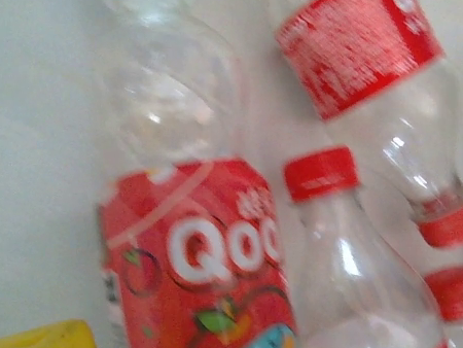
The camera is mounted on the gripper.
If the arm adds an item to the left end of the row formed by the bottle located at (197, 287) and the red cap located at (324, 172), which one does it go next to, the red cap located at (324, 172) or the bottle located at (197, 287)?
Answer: the bottle
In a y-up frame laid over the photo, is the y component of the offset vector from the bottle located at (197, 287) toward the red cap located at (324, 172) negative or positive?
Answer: positive
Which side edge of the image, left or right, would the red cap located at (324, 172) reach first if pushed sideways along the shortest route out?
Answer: right
